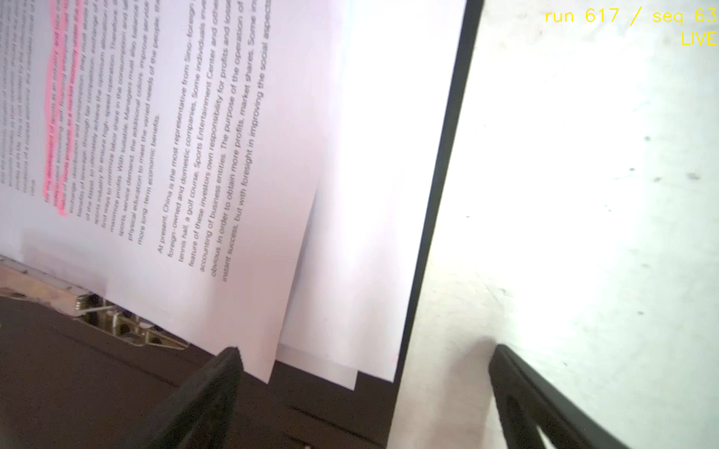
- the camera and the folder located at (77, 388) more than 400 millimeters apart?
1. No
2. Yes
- 1
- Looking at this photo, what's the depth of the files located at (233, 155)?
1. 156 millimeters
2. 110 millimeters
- 2
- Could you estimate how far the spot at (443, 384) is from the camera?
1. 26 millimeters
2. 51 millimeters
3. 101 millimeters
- 3
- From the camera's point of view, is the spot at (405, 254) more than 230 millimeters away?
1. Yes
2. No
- 2
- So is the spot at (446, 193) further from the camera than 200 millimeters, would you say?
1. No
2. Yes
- 1
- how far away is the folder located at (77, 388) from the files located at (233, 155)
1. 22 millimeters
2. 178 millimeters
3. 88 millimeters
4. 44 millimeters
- 2
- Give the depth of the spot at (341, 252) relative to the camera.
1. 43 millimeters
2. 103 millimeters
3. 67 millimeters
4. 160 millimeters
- 2
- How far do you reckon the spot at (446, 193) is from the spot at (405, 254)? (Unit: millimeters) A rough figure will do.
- 26 millimeters
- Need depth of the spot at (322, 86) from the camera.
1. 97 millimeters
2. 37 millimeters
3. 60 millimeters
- 1
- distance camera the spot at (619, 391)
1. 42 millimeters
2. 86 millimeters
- 2
